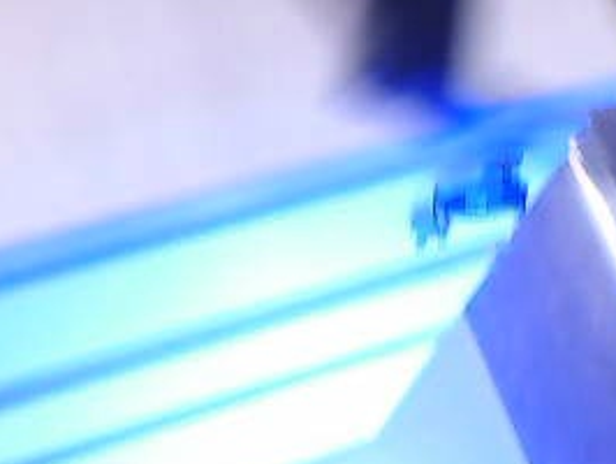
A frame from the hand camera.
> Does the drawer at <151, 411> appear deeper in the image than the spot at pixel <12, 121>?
yes
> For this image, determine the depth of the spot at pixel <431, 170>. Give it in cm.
49.4 centimeters
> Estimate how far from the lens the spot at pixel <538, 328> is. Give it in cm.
123.0 centimeters
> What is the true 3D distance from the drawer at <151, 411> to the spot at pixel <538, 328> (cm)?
63.1 centimeters
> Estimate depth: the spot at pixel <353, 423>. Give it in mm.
1029 millimeters
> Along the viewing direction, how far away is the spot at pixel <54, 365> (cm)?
56.8 centimeters
